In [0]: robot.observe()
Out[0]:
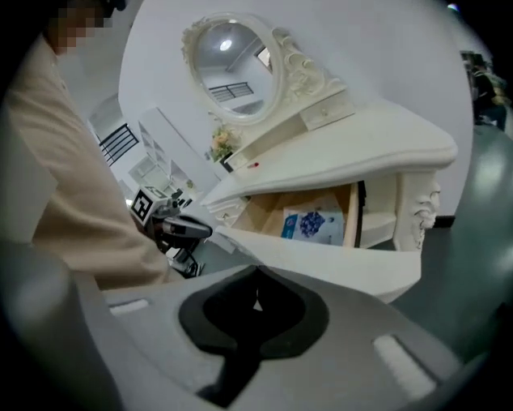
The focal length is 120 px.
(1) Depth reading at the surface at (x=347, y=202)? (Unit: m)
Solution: 0.241m
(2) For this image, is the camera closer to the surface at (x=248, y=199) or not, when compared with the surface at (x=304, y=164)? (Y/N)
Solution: N
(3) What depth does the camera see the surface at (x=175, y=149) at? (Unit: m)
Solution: 1.179m
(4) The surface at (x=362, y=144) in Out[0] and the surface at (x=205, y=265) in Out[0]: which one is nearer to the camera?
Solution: the surface at (x=362, y=144) in Out[0]
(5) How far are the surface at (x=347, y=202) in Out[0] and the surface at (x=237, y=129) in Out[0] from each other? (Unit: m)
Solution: 0.728m
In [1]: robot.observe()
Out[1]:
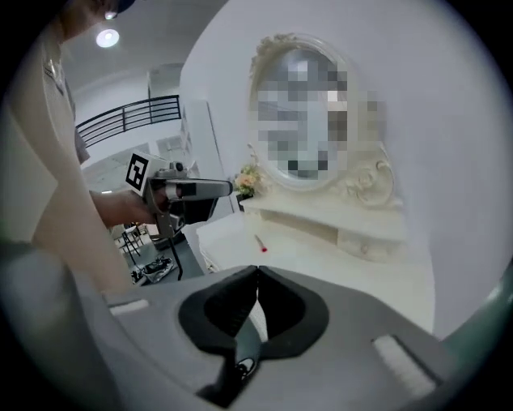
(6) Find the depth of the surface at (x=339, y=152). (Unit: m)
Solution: 0.355m
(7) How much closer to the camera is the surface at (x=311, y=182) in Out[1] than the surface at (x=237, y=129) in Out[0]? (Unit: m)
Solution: 0.208m
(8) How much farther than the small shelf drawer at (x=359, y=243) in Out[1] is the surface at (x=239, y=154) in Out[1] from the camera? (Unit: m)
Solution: 0.642m
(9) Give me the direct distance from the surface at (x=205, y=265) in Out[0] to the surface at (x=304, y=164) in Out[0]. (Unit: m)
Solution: 2.034m
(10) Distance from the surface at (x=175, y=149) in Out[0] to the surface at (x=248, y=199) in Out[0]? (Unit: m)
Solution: 1.318m
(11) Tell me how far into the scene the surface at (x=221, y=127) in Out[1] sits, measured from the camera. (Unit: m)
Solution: 1.043m
